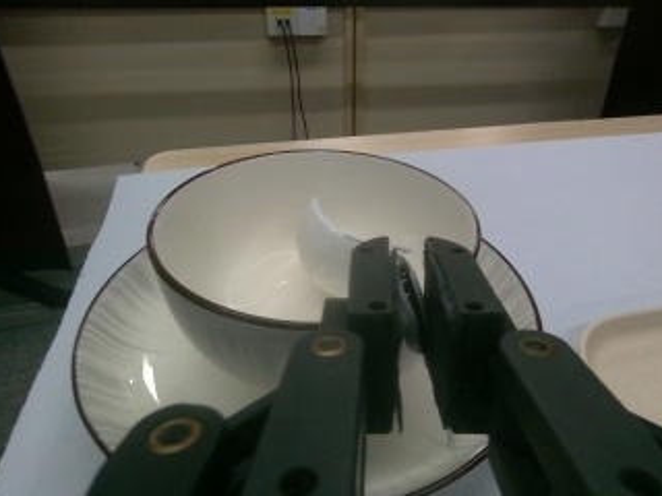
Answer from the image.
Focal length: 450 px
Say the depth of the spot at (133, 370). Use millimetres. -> About 182 millimetres from the camera.
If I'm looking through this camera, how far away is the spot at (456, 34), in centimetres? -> Depth: 136.3 centimetres.
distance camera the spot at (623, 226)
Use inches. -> 11.3 inches or so.
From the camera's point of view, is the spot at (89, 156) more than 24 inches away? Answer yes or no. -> Yes
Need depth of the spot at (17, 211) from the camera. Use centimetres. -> 109.8 centimetres, roughly.
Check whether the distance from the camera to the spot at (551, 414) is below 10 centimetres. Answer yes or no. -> Yes
